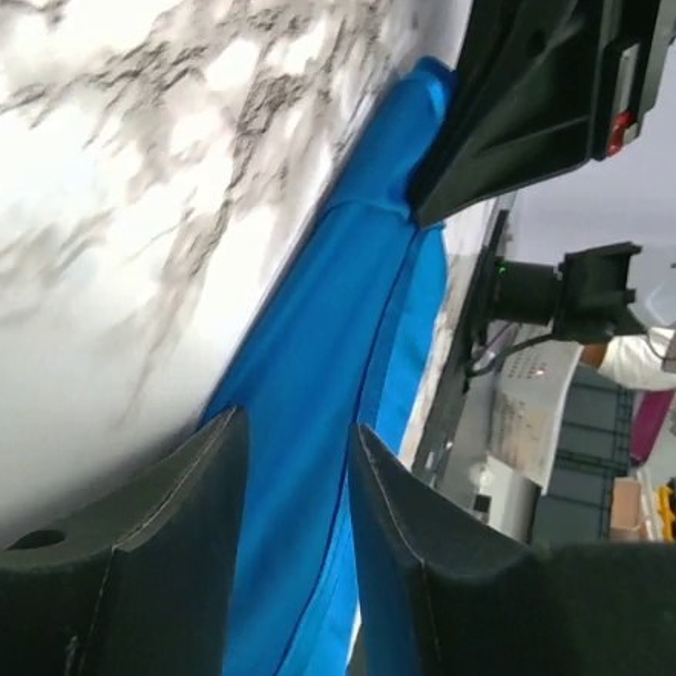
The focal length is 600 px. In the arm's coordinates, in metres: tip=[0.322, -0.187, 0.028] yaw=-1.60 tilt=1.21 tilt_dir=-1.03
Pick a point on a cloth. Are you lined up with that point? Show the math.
Cloth: pixel (333, 357)
Where the gripper would land if lowered vertically: (244, 428)
Gap right in the picture ≈ 0.053 m
Gap up in the picture ≈ 0.003 m
Picture right, in the arm's axes = (cos(yaw), sin(yaw)) = (cos(-1.60), sin(-1.60)) = (-0.029, -1.000)
Picture up, in the arm's axes = (-sin(yaw), cos(yaw)) = (1.000, -0.029)
Move = gap right × picture right + gap up × picture up = 0.053 × (-0.029, -1.000) + 0.003 × (1.000, -0.029) = (0.001, -0.053) m
Goal = tip + move = (0.322, -0.187) + (0.001, -0.053) = (0.323, -0.240) m
Length of the move = √(0.001² + (-0.053)²) = 0.053 m
Lined up (within 0.02 m)? 0.053 ≥ 0.02, so no
